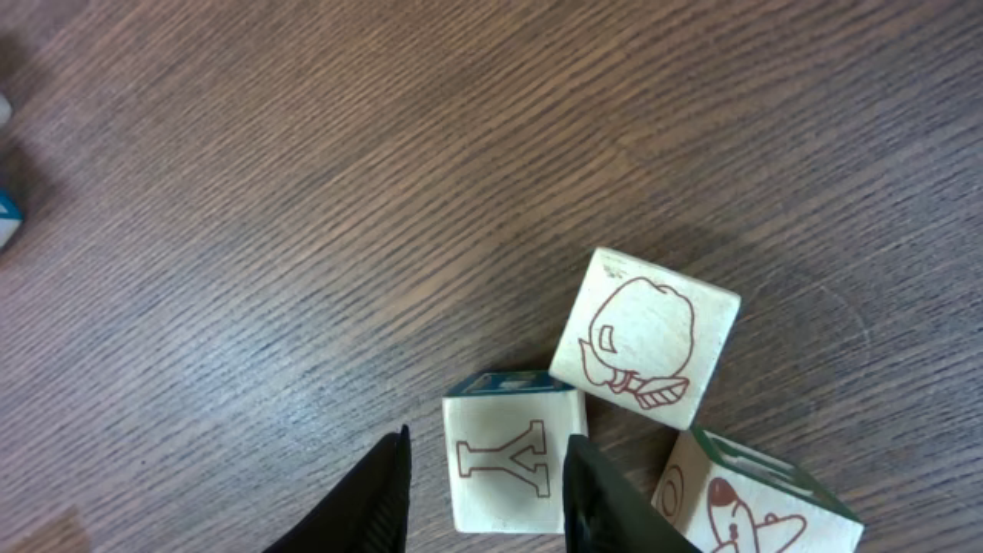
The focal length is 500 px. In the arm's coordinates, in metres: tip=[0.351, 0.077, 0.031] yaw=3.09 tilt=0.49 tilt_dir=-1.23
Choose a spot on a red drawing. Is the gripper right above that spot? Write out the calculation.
Red drawing: at (516, 458)
Spot straight below the gripper: (496, 439)
Gap right in the picture ~ 0.005 m
Gap up in the picture ~ -0.004 m
Picture right, in the arm's axes = (cos(yaw), sin(yaw)) = (cos(3.09), sin(3.09)) = (-0.999, 0.052)
Picture up, in the arm's axes = (-sin(yaw), cos(yaw)) = (-0.052, -0.999)
Move = gap right * picture right + gap up * picture up = 0.005 * (-0.999, 0.052) + (-0.004) * (-0.052, -0.999) = (-0.005, 0.004) m
New position = tip + move = (0.351, 0.077) + (-0.005, 0.004) = (0.346, 0.081) m
Length of the move = sqrt((-0.005)**2 + 0.004**2) = 0.006 m
Lined up (within 0.02 m)? 0.006 < 0.02, so yes
